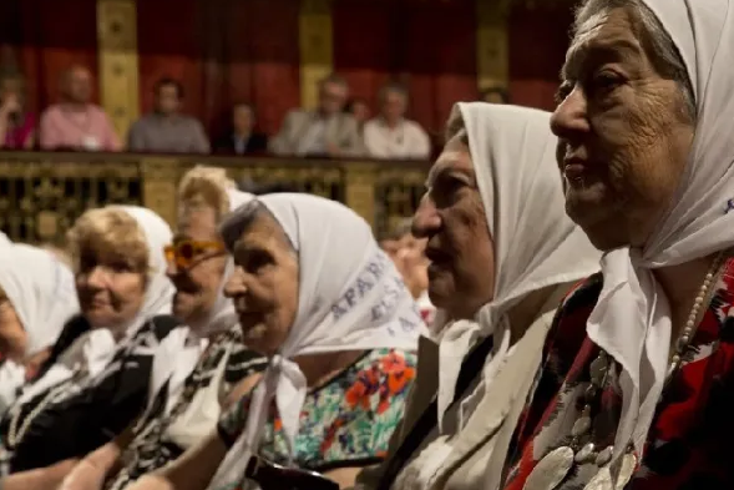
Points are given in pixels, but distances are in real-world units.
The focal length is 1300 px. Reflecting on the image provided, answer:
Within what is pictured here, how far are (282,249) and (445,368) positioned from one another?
2.48ft

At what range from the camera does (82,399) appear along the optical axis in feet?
12.8

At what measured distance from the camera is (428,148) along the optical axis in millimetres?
9603

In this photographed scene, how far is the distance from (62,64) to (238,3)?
4.92ft

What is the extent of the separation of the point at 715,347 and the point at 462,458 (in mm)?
795

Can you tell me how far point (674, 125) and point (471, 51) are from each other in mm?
9653

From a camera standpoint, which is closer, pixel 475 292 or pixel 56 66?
pixel 475 292

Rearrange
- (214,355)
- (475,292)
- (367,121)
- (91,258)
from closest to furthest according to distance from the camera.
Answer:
(475,292)
(214,355)
(91,258)
(367,121)

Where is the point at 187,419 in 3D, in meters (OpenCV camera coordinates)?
(-0.47, 0.46, 3.41)

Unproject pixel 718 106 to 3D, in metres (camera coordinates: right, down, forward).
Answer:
(0.39, -0.15, 1.44)

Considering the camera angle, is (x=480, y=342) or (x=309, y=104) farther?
(x=309, y=104)

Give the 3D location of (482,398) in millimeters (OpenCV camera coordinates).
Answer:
(191, 252, 2143)

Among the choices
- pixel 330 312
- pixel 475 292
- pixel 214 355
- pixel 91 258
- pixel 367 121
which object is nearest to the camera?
pixel 475 292

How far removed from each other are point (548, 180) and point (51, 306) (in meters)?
2.93

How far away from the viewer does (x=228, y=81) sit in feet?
34.1

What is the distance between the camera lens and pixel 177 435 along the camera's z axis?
11.1 ft

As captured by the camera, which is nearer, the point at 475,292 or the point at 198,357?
the point at 475,292

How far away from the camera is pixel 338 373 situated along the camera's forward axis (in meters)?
2.75

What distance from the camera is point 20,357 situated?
474cm

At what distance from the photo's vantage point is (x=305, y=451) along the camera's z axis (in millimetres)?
2651

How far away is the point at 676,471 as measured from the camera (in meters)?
1.31

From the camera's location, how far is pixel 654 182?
4.78 feet

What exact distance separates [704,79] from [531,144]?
828 mm
